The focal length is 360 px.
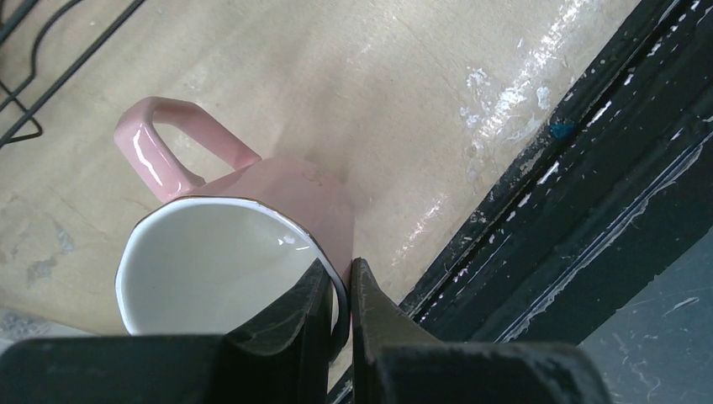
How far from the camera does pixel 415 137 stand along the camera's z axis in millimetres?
239

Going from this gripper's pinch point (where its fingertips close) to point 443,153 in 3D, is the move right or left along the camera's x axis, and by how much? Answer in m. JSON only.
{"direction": "right", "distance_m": 0.062}

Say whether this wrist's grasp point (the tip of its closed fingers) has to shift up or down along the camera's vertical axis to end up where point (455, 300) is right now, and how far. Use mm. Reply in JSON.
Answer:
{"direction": "down", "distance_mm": 49}

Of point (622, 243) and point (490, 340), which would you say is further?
point (490, 340)

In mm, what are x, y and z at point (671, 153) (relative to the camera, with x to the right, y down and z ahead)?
(195, -31, 225)

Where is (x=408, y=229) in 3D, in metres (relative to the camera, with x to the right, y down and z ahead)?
(0.034, 0.019, 0.262)

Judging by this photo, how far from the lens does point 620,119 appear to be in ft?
0.730

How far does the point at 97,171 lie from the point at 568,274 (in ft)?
1.142

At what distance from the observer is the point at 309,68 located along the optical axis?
22.8 cm

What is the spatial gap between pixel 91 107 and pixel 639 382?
1.500ft

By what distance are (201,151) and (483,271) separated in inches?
8.61

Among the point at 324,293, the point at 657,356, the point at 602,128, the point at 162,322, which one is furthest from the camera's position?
the point at 657,356

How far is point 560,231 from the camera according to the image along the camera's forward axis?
0.250m

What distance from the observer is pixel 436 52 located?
0.723 ft

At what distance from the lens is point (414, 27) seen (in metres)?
0.216

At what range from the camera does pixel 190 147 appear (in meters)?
0.251

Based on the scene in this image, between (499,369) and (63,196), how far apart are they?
33.7 cm

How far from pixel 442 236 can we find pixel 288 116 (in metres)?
0.136

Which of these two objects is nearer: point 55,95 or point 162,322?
point 162,322

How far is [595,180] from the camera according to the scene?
0.236 meters

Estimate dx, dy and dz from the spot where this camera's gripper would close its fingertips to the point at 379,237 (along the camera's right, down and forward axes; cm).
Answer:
(2.1, 0.0, 11.7)

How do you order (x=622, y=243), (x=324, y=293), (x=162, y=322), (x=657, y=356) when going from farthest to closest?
(x=657, y=356)
(x=622, y=243)
(x=162, y=322)
(x=324, y=293)

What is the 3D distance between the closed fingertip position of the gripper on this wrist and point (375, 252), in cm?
12.3

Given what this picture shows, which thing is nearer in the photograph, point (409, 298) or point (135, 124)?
point (135, 124)

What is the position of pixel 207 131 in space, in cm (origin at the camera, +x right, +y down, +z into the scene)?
(-7.0, -3.2, 16.4)

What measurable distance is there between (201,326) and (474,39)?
21.4 cm

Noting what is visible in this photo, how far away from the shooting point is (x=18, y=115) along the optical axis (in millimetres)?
248
